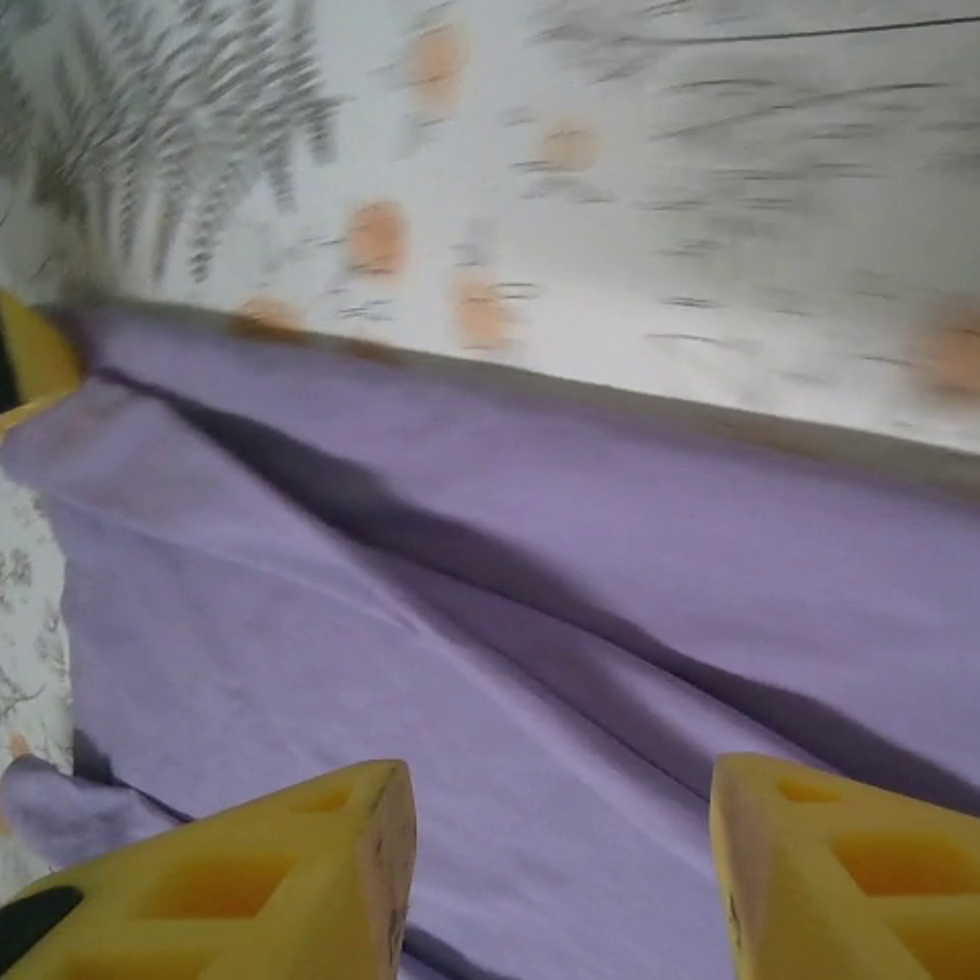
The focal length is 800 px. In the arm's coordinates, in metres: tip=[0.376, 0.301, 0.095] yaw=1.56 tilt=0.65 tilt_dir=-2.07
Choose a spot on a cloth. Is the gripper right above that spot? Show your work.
Cloth: pixel (339, 562)
Where the gripper would land: (778, 619)
Error right in the picture ≈ -0.108 m
Error up in the picture ≈ 0.002 m
Picture right, in the arm's axes = (cos(yaw), sin(yaw)) = (cos(1.56), sin(1.56)) = (0.011, 1.000)
Picture up, in the arm's axes = (-sin(yaw), cos(yaw)) = (-1.000, 0.011)
Move = error right · picture right + error up · picture up = -0.108 · (0.011, 1.000) + 0.002 · (-1.000, 0.011) = (-0.003, -0.108) m
Target = tip + move = (0.376, 0.301) + (-0.003, -0.108) = (0.373, 0.193) m
Distance to move = √((-0.003)² + (-0.108)²) = 0.108 m
Lined up (within 0.02 m)? 0.108 ≥ 0.02, so no
